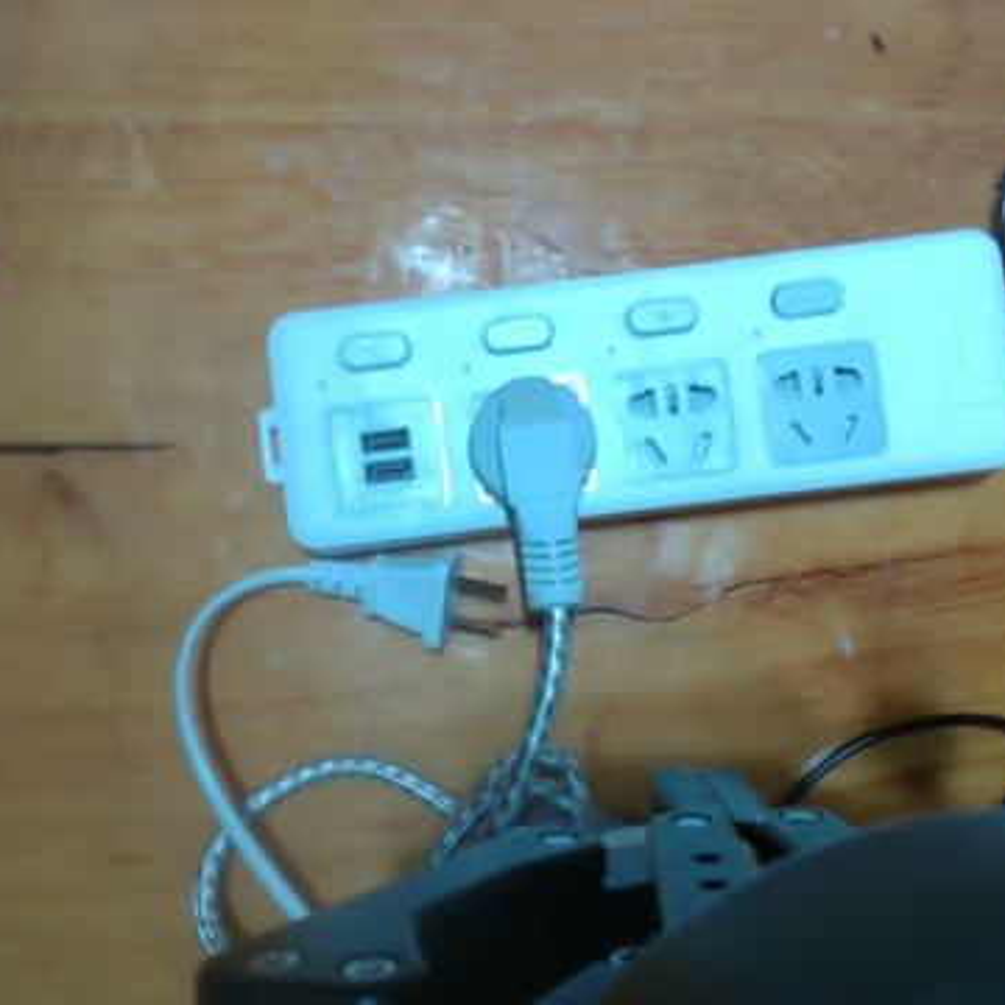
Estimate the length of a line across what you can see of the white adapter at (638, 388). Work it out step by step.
Real size: about 6.8 cm
Opposite edges: (624, 275), (653, 508)
Apparent size = sqrt((653 - 624)^2 + (508 - 275)^2) = 235 px
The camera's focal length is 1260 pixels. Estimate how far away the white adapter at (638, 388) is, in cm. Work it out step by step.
Depth = focal length * real size / apparent size = 1260 * 6.8 / 235 = 36.5 cm
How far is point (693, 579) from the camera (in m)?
0.391
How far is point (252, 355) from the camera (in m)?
0.398
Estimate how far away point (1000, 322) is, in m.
0.366
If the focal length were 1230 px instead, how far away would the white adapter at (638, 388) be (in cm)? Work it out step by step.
Depth = focal length * real size / apparent size = 1230 * 6.8 / 235 = 35.6 cm
